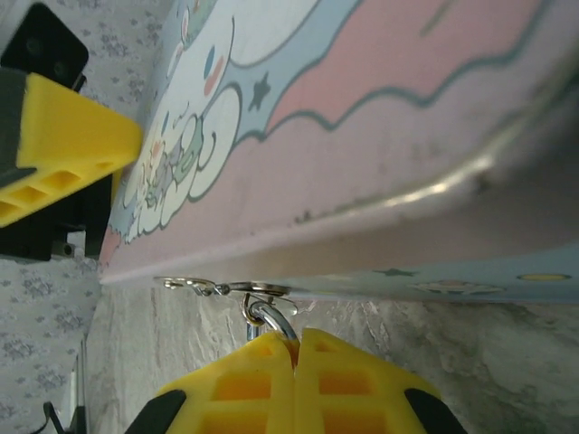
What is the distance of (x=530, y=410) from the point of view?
0.248ft

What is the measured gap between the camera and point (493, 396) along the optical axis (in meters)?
0.08

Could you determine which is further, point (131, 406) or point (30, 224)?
point (131, 406)

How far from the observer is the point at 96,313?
0.61 meters

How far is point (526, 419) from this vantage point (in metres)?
0.08

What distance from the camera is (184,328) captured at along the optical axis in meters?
0.26

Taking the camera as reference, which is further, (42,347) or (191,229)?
(42,347)

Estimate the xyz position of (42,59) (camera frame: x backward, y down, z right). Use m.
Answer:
(-0.188, -0.085, -0.133)

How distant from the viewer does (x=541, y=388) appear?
75mm

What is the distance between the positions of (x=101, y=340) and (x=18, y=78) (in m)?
0.48

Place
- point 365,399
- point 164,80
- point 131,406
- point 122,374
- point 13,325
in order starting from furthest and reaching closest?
point 13,325 > point 122,374 > point 131,406 > point 164,80 > point 365,399

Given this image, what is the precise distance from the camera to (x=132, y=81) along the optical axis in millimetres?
674

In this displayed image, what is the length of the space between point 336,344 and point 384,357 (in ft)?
0.12

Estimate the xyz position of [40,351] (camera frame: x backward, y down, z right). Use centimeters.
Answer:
(-64.9, 24.9, -46.5)

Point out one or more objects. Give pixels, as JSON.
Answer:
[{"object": "light blue cartoon tin box", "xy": [380, 108]}]

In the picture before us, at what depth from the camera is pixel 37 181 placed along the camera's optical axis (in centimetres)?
12.1

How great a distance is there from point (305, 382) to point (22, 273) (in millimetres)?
734

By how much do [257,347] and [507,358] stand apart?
58 mm
